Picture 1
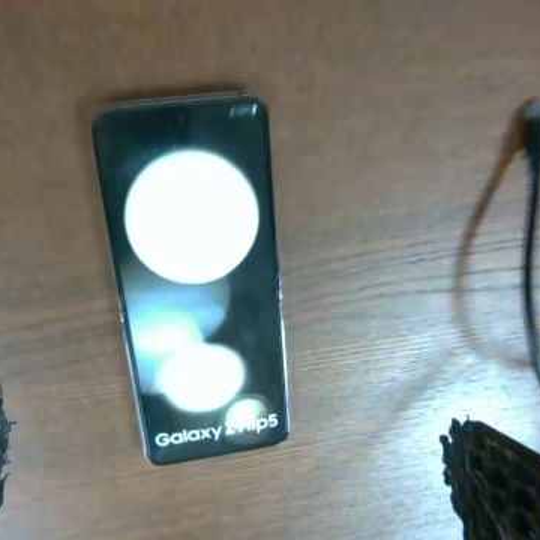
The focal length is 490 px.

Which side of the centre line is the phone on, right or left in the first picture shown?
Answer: Left
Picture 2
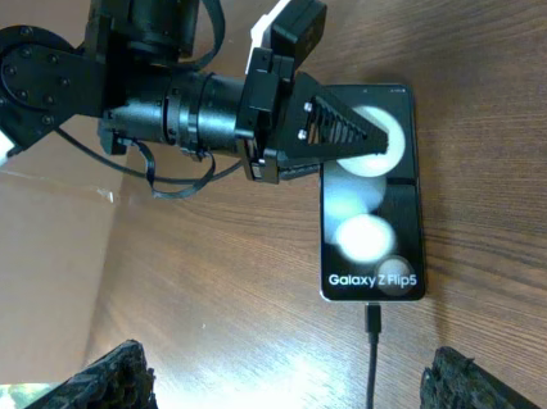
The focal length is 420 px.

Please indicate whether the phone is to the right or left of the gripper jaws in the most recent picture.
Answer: Right
